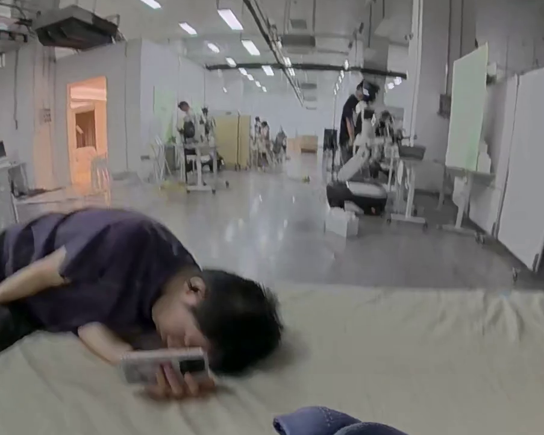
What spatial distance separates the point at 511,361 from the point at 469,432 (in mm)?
264

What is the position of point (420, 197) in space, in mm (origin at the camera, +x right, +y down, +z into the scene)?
(2353, -398, 5190)

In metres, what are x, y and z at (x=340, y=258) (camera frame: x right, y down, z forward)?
(0.529, 0.311, 2.628)

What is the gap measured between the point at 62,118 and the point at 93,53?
147.2 centimetres

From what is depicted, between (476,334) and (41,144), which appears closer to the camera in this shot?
(476,334)

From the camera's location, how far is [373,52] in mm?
6618

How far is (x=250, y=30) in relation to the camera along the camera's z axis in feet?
22.759

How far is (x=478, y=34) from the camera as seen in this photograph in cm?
513.6

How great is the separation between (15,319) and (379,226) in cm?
339.2

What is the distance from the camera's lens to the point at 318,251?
279.5 centimetres

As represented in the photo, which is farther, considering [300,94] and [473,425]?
[300,94]

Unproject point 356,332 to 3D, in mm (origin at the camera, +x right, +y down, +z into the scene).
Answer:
(182, 247, 696)

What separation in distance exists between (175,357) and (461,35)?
659.5 cm

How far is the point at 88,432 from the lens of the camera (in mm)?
416

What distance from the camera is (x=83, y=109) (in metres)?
6.614

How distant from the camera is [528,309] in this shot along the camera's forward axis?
78.2cm

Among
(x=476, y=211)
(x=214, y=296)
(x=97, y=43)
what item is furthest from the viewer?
(x=97, y=43)

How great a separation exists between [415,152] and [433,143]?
1791mm

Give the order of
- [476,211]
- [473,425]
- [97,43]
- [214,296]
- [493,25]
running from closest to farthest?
[473,425], [214,296], [476,211], [493,25], [97,43]

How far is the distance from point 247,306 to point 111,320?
0.319 meters

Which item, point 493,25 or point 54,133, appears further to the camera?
point 54,133

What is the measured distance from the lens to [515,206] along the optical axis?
2708mm

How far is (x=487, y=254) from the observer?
2.804 metres
